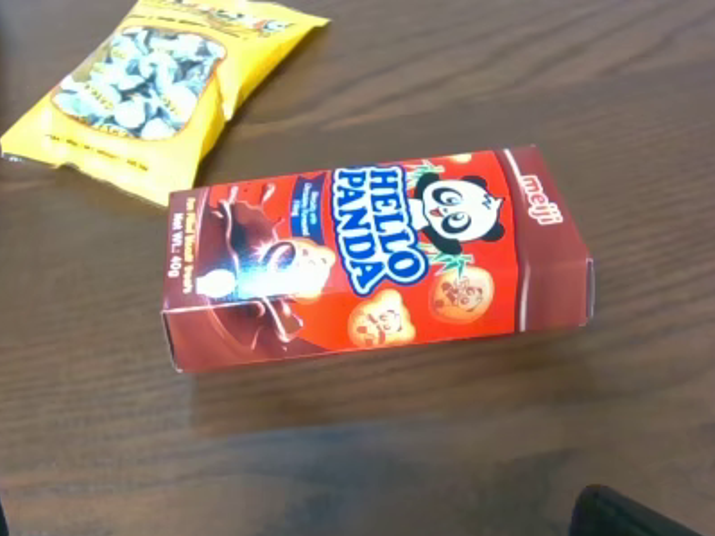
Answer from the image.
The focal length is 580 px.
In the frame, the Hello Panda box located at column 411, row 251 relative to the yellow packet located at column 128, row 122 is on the right.
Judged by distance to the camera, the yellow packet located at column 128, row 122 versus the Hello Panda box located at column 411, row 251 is farther.
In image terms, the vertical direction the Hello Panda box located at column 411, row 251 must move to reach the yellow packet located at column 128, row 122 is up.
